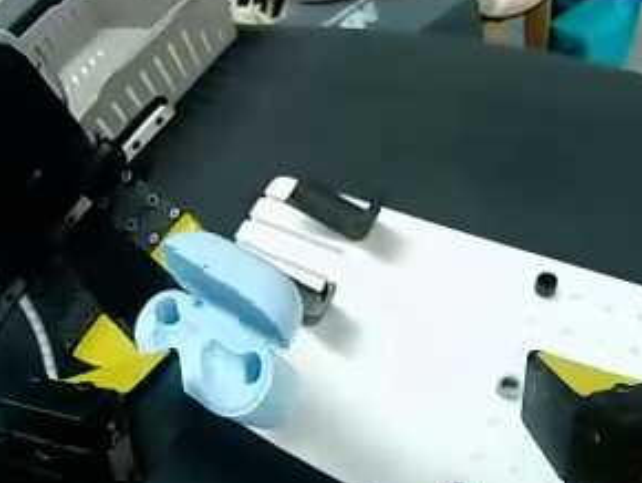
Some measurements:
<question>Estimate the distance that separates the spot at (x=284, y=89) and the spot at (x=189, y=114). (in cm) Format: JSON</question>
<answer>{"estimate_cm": 9.9}</answer>
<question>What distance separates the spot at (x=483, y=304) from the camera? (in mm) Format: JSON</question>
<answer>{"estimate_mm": 246}</answer>
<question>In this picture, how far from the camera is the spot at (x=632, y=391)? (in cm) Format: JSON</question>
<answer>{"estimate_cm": 7.6}</answer>
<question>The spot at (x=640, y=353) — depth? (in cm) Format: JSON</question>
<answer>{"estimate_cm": 20.1}</answer>
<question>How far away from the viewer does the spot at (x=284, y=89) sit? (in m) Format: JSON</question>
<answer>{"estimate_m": 0.401}</answer>
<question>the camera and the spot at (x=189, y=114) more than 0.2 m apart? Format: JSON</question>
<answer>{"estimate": true}</answer>
